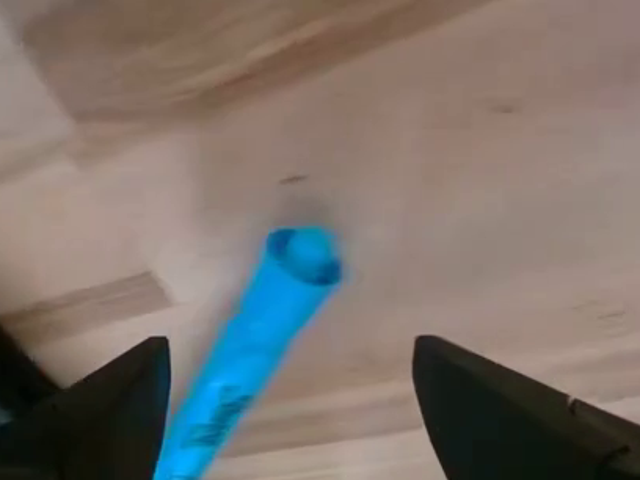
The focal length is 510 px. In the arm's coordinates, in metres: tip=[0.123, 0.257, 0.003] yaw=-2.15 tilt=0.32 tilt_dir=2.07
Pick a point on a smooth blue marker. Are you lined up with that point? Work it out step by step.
Smooth blue marker: pixel (253, 341)
Where the gripper would land: (299, 345)
Error right in the picture ≈ -0.011 m
Error up in the picture ≈ 0.001 m
Picture right, in the arm's axes = (cos(yaw), sin(yaw)) = (cos(-2.15), sin(-2.15)) = (-0.547, -0.837)
Picture up, in the arm's axes = (-sin(yaw), cos(yaw)) = (0.837, -0.547)
Move = error right · picture right + error up · picture up = -0.011 · (-0.547, -0.837) + 0.001 · (0.837, -0.547) = (0.007, 0.009) m
Goal = tip + move = (0.123, 0.257) + (0.007, 0.009) = (0.130, 0.266) m
Length of the move = √(0.007² + 0.009²) = 0.011 m
Lined up (within 0.02 m)? 0.011 < 0.02, so yes
